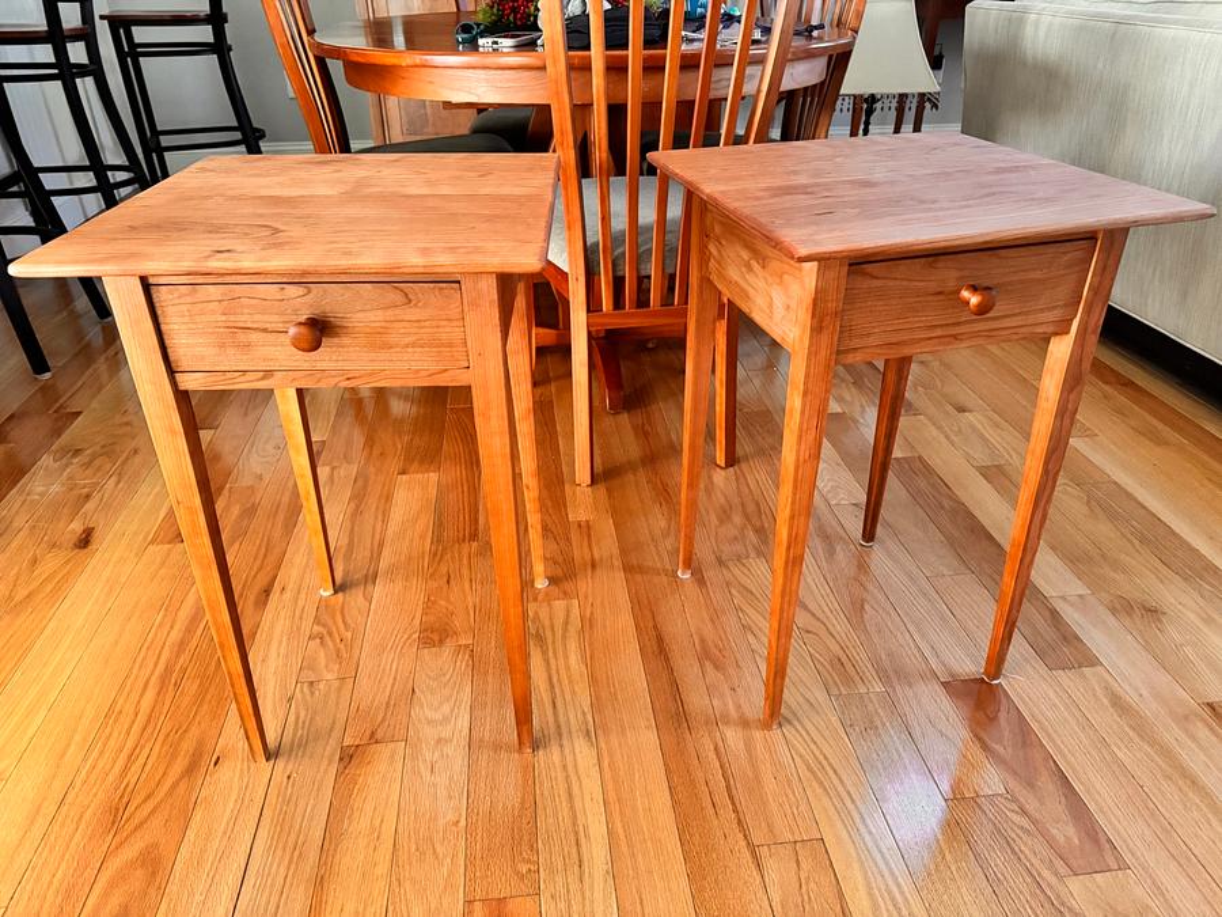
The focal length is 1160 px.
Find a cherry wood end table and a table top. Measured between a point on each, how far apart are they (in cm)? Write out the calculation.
Cherry wood end table: pixel (326, 325), depth ~ 132.1 cm
Table top: pixel (910, 194), depth ~ 143.8 cm
Gap in the image plane ~ 71.5 cm
Depth gap = 143.8 - 132.1 = 11.7 cm
Distance = sqrt(gap in the image plane**2 + depth gap**2) = sqrt(71.5**2 + 11.7**2) = 72.5 cm
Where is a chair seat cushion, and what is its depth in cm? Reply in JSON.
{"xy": [447, 144], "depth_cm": 274.5}
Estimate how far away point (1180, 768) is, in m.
1.581
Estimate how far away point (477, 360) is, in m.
1.336
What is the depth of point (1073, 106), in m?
2.568
